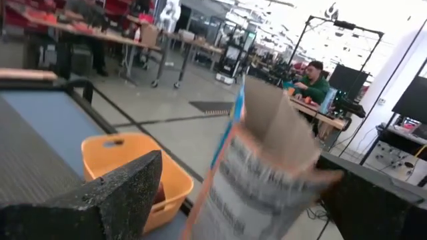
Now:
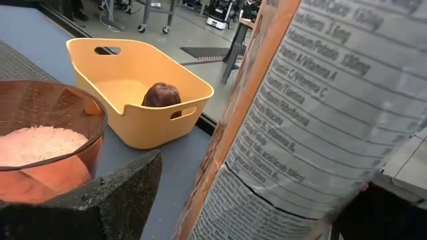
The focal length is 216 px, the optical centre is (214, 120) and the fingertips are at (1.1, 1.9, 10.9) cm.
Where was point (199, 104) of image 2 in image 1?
[179, 199]
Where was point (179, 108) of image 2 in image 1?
[160, 206]
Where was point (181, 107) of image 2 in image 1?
[162, 205]
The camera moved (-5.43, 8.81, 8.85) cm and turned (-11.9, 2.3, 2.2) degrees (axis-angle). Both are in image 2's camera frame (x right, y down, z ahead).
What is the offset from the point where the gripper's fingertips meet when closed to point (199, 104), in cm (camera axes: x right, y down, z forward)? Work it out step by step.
Match in image 1: (179, 199)
Lens distortion: small
Corrected for the turn = (179, 199) rotated by (11.9, -2.3, -2.2) degrees = (174, 153)
Disparity in y = 153 − 104 = 49 px
Pixels from centre = 153 − 120 = 33 px
Depth = (focal length × move down − pixels from centre × move ahead) ÷ disparity = (216 × 8.81 − 33 × 8.85) ÷ 49 = (1902.96 − 292.05) ÷ 49 = 1610.91 ÷ 49 = 32.9 cm
Right of the camera = (x − centre x) × depth ÷ focal length = (199 − 214) × 32.9 ÷ 216 = -2.3 cm
Down from the camera = (y − centre y) × depth ÷ focal length = (104 − 120) × 32.9 ÷ 216 = -2.4 cm
Offset = (right, down, depth) − fingertips = (-2.3, -2.4, 32.9) − (1.1, 1.9, 10.9) = (-3.4, -4.3, 22.0) cm
Between the fingers? no
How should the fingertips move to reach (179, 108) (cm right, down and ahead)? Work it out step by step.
Match in image 1: (160, 206)
Lens distortion: small
Corrected for the turn = (160, 206) rotated by (11.9, -2.3, -2.2) degrees = (156, 160)
Disparity in y = 160 − 108 = 52 px
Pixels from centre = 160 − 120 = 40 px
Depth = (focal length × move down − pixels from centre × move ahead) ÷ disparity = (216 × 8.81 − 40 × 8.85) ÷ 52 = (1902.96 − 354) ÷ 52 = 1548.96 ÷ 52 = 29.8 cm
Right of the camera = (x − centre x) × depth ÷ focal length = (179 − 214) × 29.8 ÷ 216 = -4.8 cm
Down from the camera = (y − centre y) × depth ÷ focal length = (108 − 120) × 29.8 ÷ 216 = -1.7 cm
Offset = (right, down, depth) − fingertips = (-4.8, -1.7, 29.8) − (1.1, 1.9, 10.9) = (-5.9, -3.6, 18.9) cm
Between the fingers? no
